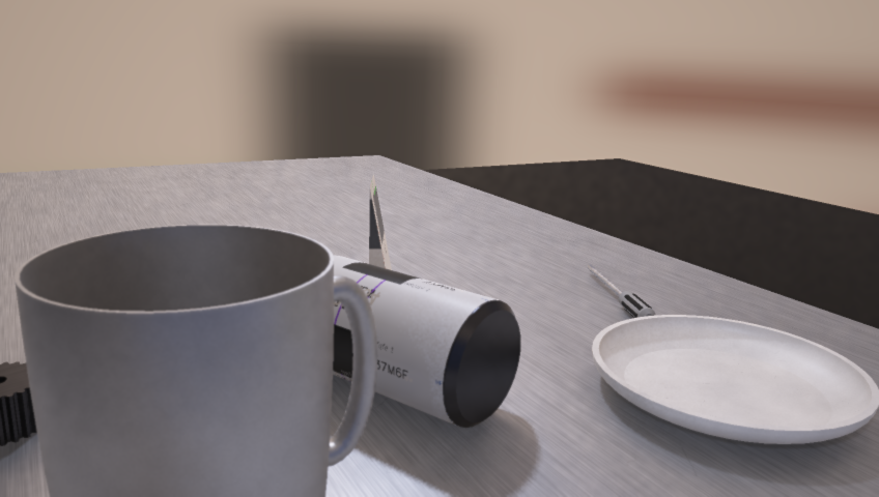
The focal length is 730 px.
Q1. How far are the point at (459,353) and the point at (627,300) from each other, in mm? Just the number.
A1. 234

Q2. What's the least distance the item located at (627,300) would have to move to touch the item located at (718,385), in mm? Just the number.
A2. 25

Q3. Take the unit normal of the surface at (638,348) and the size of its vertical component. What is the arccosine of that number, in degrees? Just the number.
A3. 27

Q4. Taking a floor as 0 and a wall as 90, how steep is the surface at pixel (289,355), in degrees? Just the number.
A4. 89

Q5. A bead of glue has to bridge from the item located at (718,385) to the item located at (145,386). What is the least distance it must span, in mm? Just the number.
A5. 149

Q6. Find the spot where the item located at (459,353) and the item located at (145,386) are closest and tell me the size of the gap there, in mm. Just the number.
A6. 50

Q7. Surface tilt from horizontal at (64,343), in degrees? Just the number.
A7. 90

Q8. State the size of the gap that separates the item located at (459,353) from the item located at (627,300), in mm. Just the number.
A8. 157

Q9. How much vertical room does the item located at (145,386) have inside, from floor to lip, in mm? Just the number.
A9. 114

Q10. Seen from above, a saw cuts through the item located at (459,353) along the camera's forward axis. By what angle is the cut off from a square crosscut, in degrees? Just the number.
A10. 38

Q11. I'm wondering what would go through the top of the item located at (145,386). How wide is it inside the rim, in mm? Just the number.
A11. 94

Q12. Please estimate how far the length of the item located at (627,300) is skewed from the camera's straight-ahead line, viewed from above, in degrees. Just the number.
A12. 9

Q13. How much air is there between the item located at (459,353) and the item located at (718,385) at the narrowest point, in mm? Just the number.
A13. 49

